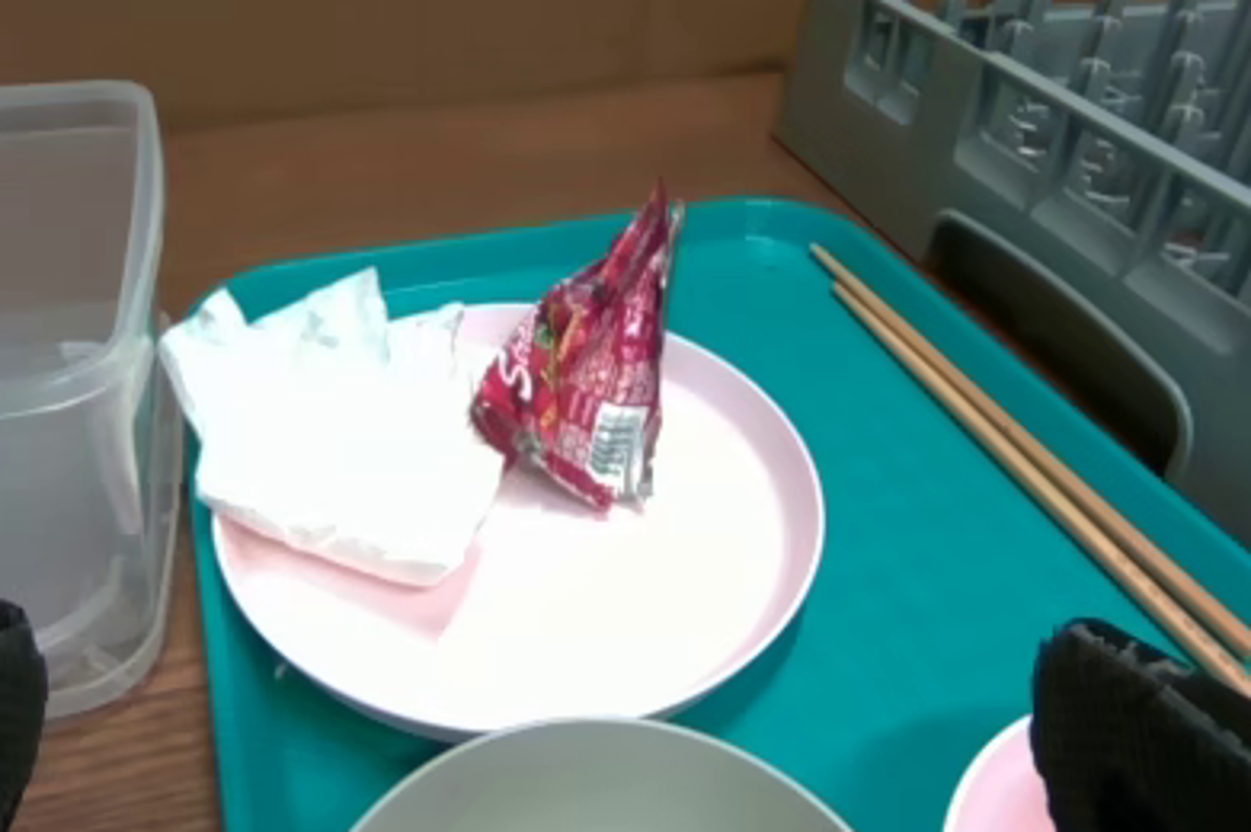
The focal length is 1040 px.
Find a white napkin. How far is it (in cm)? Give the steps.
Location: (324, 388)
Opposite edges: (197, 470), (470, 400)
Span in pixels = √((470 − 197)² + (470 − 400)²) = 282 px
Physical span ≈ 8.4 cm
Distance from the camera = focal length × physical span / span in pixels = 1040 × 8.4 / 282 = 31.0 cm
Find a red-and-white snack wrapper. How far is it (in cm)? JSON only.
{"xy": [564, 408], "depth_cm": 34.1}
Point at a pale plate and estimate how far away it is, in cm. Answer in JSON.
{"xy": [599, 612], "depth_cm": 30.2}
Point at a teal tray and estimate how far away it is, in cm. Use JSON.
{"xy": [884, 686], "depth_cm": 28.8}
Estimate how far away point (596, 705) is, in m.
0.273
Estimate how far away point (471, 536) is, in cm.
29.8
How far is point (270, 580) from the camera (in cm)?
29.0
